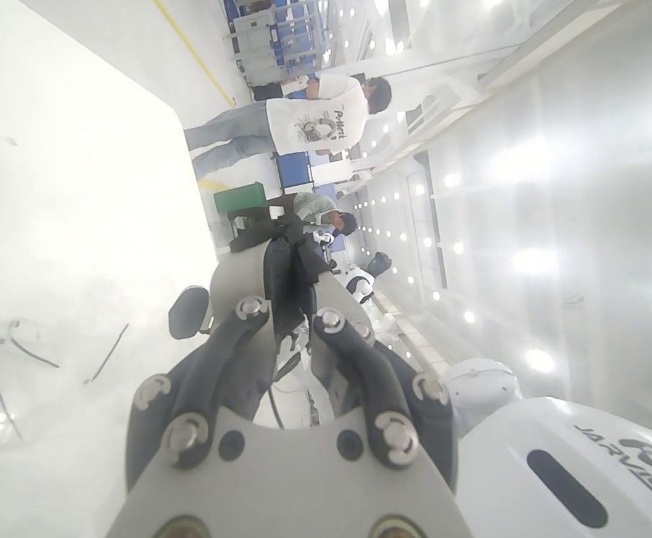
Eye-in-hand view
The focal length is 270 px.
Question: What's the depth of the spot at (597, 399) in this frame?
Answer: 367.8 centimeters.

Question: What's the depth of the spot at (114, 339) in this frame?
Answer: 35.8 centimeters.

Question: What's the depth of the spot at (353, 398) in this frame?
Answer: 7.9 centimeters.

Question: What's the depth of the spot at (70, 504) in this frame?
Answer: 27.3 centimeters.

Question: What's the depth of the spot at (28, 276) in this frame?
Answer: 25.6 centimeters.

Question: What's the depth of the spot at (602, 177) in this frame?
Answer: 304.9 centimeters.

